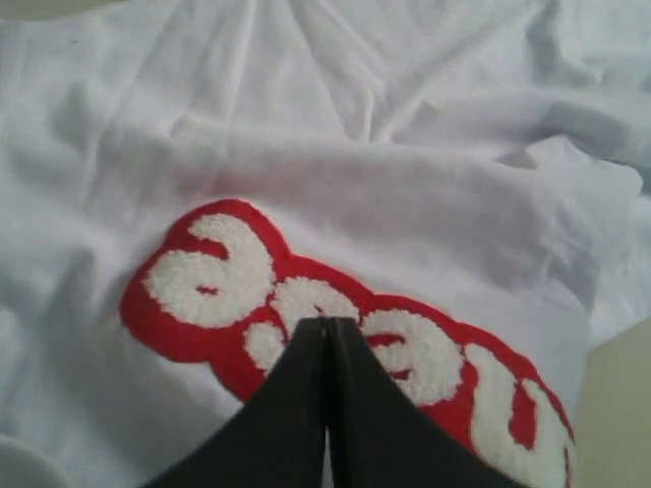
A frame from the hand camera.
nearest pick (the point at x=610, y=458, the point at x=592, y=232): the point at x=592, y=232
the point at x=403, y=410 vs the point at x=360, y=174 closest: the point at x=403, y=410
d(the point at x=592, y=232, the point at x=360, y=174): 12.5 cm
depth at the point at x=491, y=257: 24.7 cm
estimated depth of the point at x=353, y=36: 23.9 cm
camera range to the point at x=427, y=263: 23.9 cm
